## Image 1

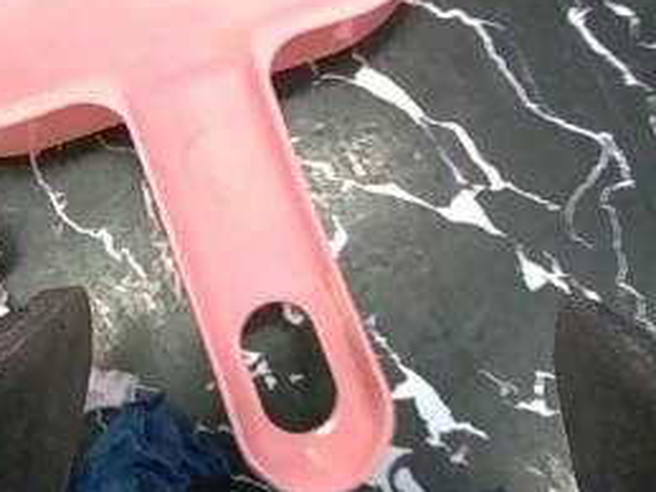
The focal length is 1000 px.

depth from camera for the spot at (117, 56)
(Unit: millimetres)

208

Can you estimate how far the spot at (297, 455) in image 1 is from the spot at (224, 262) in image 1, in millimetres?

35

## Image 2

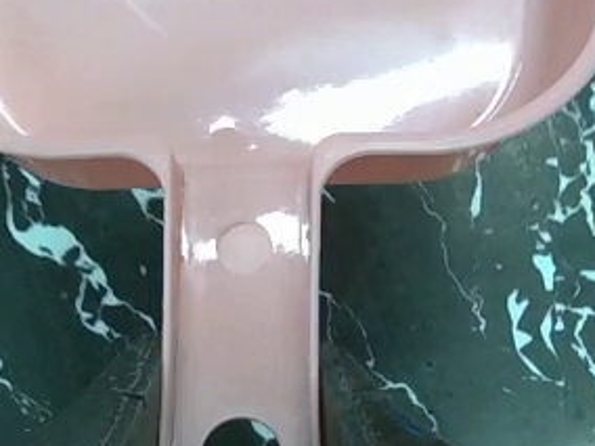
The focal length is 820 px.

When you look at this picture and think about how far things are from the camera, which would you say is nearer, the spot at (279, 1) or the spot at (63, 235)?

spot at (279, 1)

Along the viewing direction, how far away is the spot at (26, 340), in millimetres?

335

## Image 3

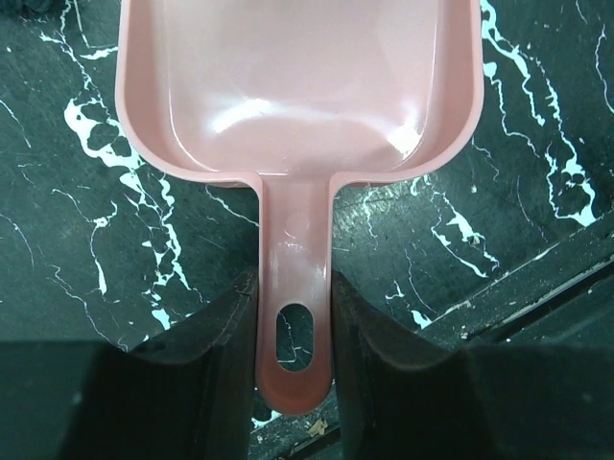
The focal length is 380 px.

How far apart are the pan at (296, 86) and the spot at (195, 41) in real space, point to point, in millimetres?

49

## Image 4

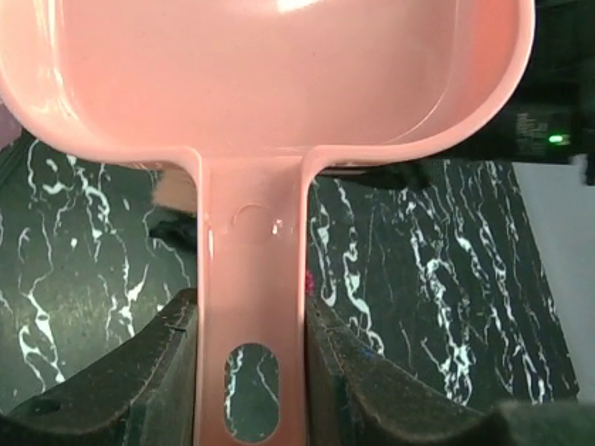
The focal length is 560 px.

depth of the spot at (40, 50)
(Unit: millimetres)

151

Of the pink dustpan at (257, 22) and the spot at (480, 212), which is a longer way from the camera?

spot at (480, 212)

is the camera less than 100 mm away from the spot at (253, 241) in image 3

no

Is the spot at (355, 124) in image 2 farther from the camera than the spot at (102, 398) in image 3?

yes

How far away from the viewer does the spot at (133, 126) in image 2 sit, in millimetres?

173

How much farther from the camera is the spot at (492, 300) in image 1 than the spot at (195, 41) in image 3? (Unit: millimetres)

47

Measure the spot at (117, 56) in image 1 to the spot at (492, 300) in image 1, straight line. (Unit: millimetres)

95

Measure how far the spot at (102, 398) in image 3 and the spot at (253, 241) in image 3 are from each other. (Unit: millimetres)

167

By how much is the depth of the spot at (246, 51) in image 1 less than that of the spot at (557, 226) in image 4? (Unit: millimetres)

688

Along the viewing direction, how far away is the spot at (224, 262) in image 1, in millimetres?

171

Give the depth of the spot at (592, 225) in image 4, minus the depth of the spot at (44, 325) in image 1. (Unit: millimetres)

698

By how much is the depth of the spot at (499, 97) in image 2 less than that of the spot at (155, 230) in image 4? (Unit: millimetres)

318

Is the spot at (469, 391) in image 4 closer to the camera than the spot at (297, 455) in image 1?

no

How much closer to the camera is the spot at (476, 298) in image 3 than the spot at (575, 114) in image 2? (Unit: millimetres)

116

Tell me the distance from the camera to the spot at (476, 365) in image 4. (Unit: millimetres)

698

